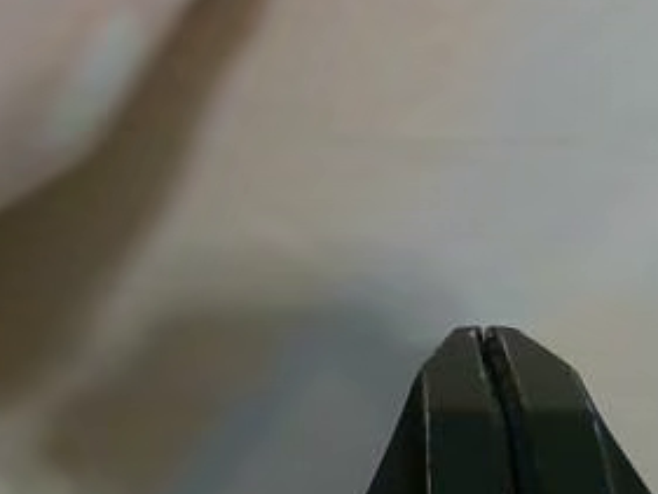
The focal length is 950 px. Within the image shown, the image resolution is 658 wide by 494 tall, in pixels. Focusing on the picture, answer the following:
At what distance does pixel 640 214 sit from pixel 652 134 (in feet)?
0.049

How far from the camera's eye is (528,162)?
0.479 ft

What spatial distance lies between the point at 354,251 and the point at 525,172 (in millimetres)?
29

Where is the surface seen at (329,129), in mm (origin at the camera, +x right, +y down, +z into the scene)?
(0, -19, 156)

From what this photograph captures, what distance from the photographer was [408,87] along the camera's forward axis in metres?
0.158

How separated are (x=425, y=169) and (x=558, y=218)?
2.3cm

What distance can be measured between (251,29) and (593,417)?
10.8 cm

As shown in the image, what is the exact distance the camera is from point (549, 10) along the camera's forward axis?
16.0 cm

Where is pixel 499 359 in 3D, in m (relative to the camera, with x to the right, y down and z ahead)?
(0.017, 0.011, 0.092)

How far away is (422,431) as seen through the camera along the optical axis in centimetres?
8.0

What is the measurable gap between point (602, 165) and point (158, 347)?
0.074 metres

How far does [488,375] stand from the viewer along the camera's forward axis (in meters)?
0.090

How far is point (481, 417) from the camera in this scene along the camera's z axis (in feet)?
0.266

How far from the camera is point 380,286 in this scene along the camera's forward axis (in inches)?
5.57

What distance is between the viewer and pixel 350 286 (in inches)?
5.62

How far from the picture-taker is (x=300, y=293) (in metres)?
0.145

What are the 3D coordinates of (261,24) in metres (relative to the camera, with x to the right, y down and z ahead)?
(-0.012, -0.039, 0.167)

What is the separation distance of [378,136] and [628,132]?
0.131ft
